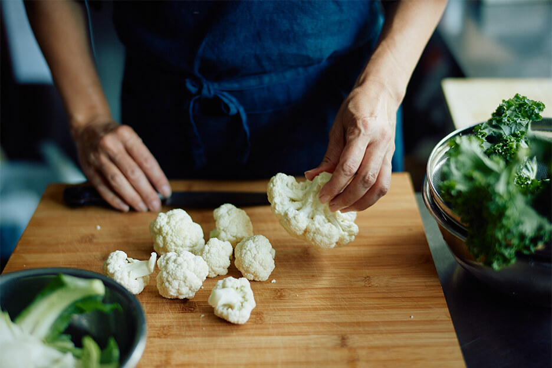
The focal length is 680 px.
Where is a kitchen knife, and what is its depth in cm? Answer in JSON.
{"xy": [174, 200], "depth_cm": 94.9}
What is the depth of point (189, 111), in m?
0.976
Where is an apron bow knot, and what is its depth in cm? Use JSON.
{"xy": [226, 109], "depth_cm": 97.9}
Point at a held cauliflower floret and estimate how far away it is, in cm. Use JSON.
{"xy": [309, 212], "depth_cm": 84.8}
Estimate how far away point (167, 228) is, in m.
0.837
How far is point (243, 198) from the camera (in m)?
0.941
